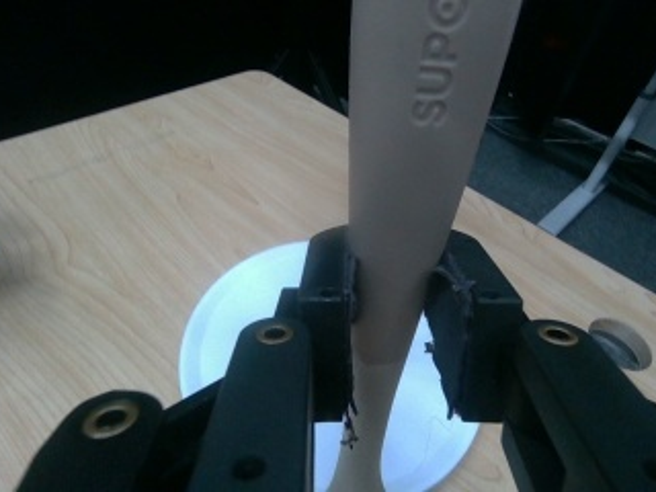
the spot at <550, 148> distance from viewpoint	1.812 m
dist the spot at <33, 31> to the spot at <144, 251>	1.013 m
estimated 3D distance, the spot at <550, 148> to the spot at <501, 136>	0.207 m
